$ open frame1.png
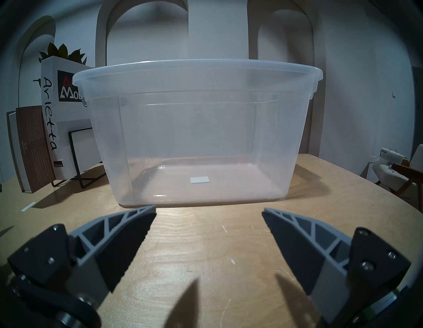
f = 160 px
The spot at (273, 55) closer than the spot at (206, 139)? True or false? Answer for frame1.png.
false
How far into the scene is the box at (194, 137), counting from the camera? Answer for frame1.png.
24.5 cm
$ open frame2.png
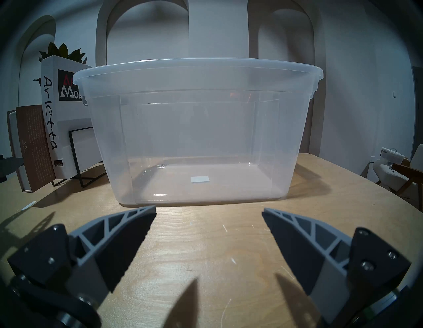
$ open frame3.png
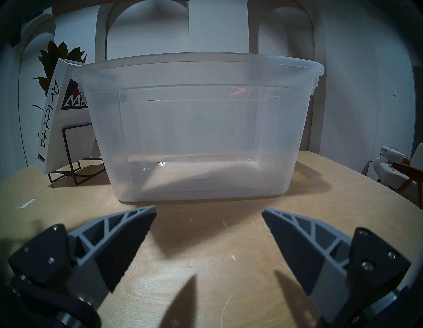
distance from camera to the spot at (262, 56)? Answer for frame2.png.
144.1 cm
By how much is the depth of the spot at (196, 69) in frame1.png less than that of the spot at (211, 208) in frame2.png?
7.7 cm
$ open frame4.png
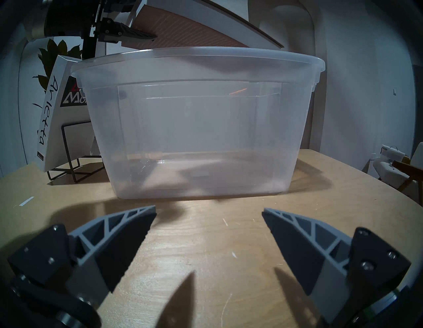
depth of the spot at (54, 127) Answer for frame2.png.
28.2 cm
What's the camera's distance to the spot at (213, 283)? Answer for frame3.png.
14.4 cm
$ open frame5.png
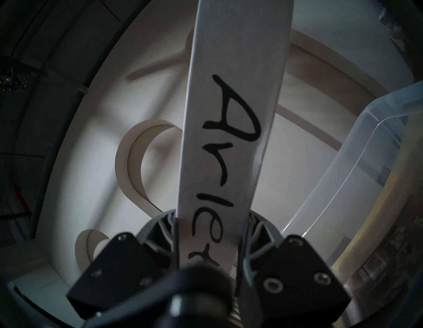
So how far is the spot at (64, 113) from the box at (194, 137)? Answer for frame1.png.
30.6 cm
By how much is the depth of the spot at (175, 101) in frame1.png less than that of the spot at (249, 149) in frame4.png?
3.4 cm
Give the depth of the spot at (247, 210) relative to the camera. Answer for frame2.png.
27.0 cm
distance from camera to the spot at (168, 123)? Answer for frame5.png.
149.6 cm
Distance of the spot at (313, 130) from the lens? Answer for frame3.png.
161.7 cm
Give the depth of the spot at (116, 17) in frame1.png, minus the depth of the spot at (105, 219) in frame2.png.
113.2 cm
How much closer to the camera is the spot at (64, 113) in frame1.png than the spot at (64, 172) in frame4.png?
11.7 cm
